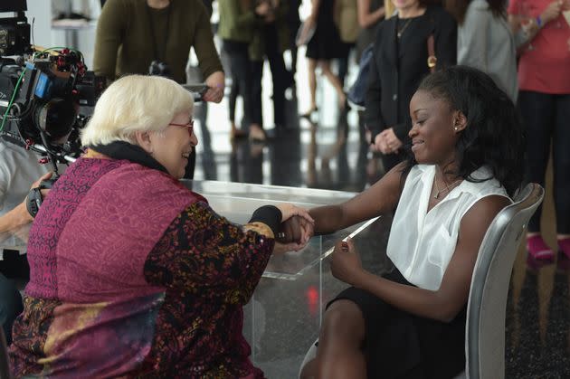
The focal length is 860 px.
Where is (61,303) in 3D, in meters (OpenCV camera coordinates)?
(-0.44, 0.22, 1.69)

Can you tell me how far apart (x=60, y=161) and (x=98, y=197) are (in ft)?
2.76

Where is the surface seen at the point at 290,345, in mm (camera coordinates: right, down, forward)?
(20, 522, 2852)

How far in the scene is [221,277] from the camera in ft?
5.35

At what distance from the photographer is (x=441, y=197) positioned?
6.63 ft

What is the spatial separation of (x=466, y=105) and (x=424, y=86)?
0.12m

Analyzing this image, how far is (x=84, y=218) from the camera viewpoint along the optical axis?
163 cm

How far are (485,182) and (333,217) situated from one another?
0.44 meters

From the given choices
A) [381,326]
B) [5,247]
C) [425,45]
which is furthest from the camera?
[425,45]

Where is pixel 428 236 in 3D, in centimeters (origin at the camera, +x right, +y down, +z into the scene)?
(33, 11, 199)

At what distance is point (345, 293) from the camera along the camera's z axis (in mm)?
2008

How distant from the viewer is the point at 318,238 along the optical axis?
88.9 inches

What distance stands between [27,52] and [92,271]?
125 centimetres

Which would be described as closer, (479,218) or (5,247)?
(479,218)

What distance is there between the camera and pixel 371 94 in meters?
3.60

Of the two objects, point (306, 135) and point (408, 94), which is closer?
point (408, 94)

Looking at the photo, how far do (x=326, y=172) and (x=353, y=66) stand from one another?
542 cm

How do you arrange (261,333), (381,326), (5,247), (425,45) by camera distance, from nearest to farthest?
(381,326) < (5,247) < (261,333) < (425,45)

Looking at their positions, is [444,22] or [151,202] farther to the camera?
[444,22]

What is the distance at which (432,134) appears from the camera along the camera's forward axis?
201 cm

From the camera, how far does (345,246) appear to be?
1965 mm

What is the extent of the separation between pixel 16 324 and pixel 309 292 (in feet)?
4.57

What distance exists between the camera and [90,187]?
1.66 metres
